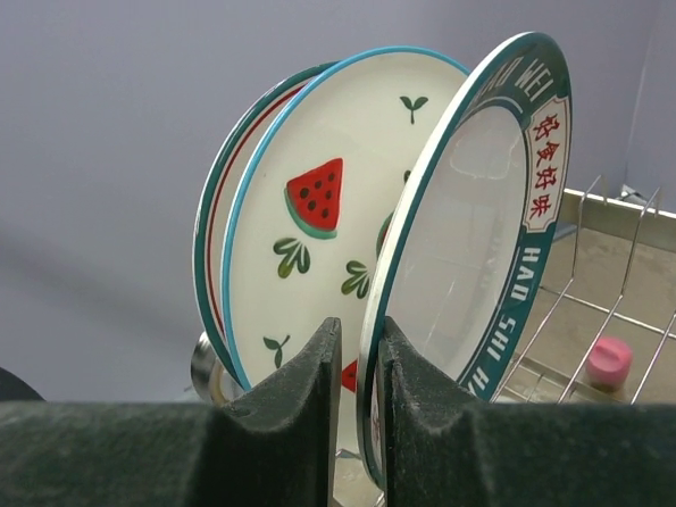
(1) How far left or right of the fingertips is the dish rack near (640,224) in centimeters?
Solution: right 17.4
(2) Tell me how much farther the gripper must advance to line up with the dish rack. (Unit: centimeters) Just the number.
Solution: 11.5
